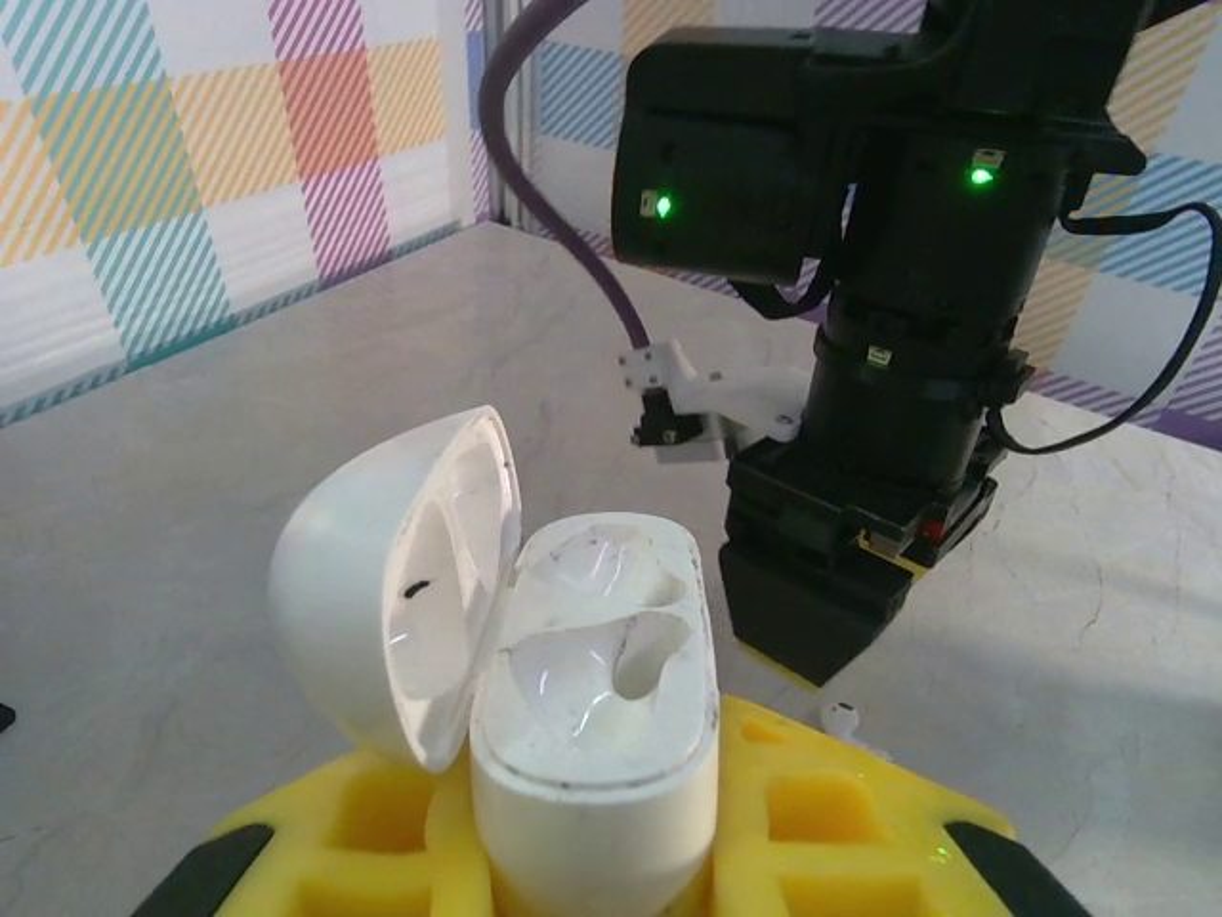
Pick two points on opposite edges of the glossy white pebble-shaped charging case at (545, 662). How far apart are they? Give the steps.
Real span ≈ 4.3 cm
Endpoints: (346, 465), (715, 830)
Span in the image = √((715 − 346)² + (830 − 465)²) = 519 px
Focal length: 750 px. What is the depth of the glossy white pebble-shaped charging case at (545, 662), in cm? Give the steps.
Depth = focal length × real span ÷ span in the image = 750 × 4.3 ÷ 519 = 6.2 cm
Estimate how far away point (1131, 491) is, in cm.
47.6
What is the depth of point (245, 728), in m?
0.31
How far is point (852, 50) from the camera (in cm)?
19.3
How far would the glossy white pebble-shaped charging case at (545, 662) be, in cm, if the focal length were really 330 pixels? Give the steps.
Depth = focal length × real span ÷ span in the image = 330 × 4.3 ÷ 519 = 2.7 cm
